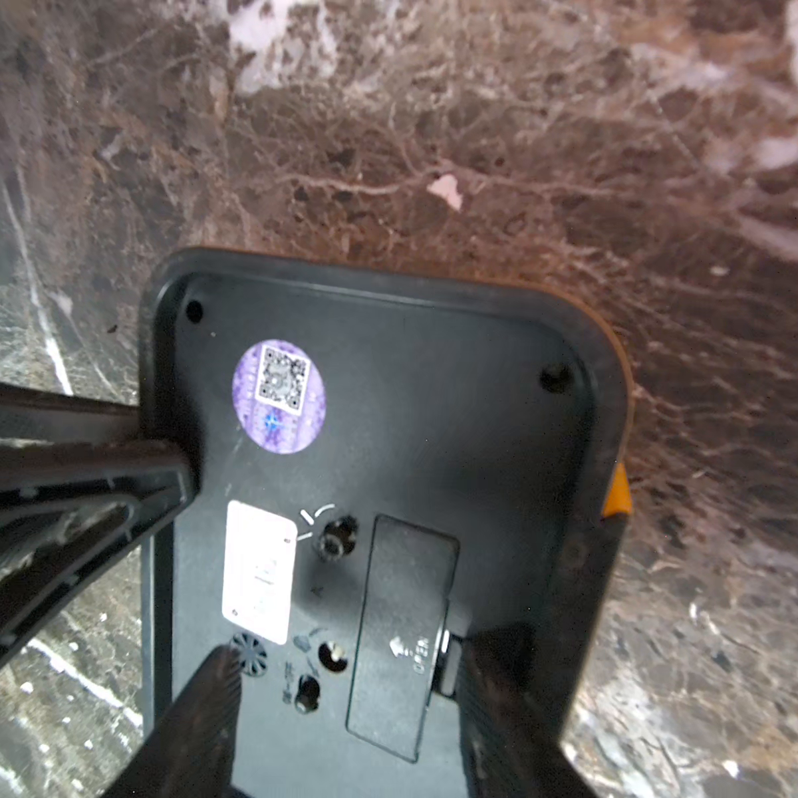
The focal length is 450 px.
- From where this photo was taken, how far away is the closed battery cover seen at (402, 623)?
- The depth is 97 millimeters.
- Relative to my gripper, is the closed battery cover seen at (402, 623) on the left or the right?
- Right.
